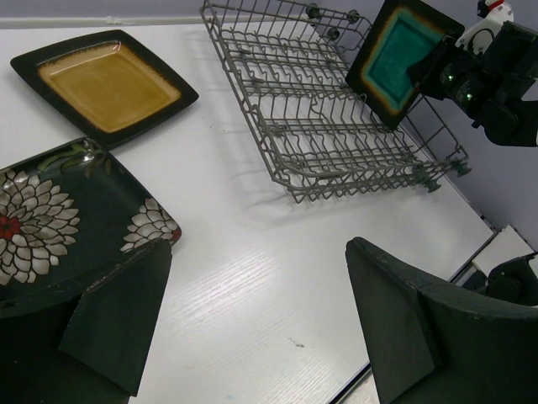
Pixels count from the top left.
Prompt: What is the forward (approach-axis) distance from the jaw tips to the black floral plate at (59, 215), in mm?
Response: 153 mm

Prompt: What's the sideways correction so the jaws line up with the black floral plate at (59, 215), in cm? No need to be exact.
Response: 24 cm left

